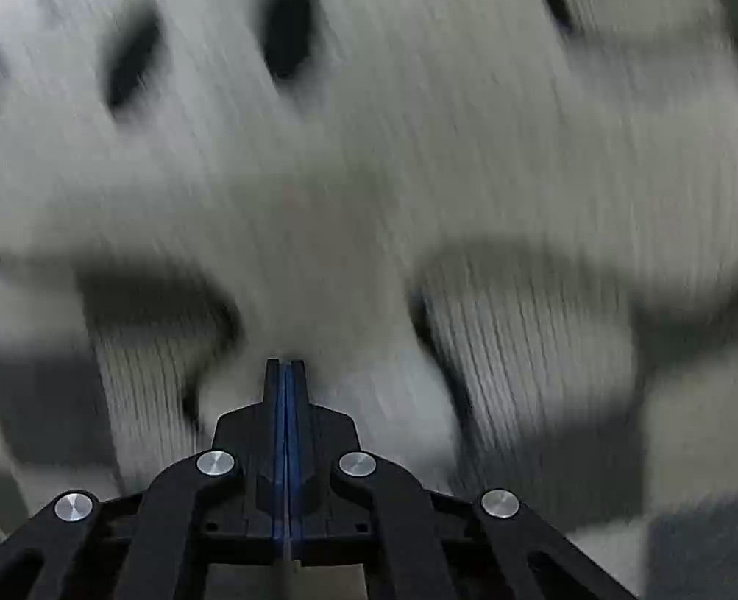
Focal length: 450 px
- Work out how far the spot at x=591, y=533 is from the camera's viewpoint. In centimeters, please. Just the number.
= 11
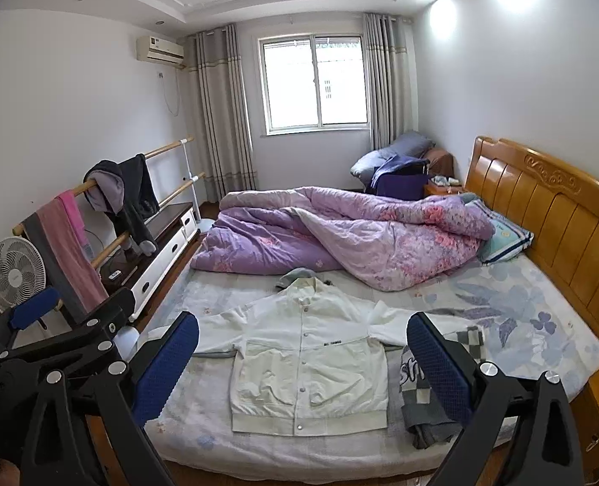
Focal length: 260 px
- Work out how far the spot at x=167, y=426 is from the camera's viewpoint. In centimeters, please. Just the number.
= 54
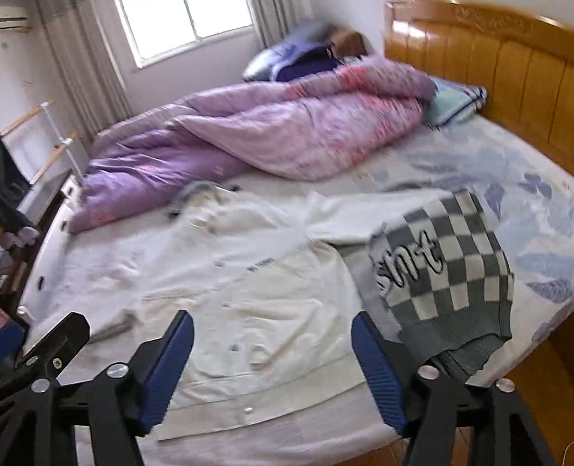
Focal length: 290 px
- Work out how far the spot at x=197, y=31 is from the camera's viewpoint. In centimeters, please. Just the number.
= 235
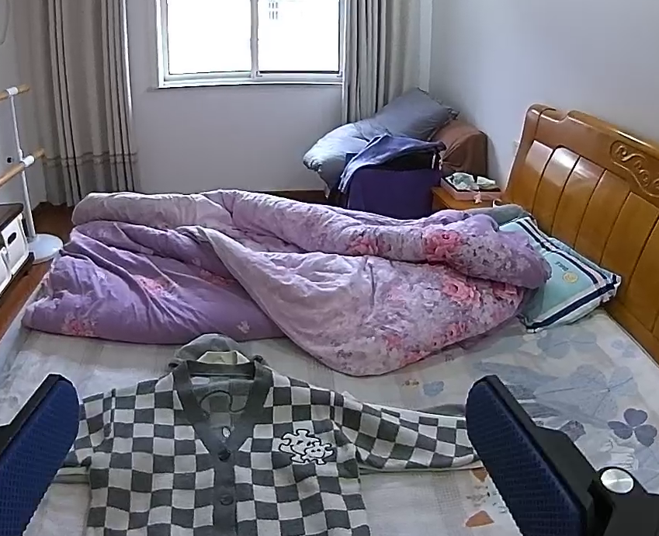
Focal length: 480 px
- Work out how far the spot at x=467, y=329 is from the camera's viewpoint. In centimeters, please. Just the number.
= 124
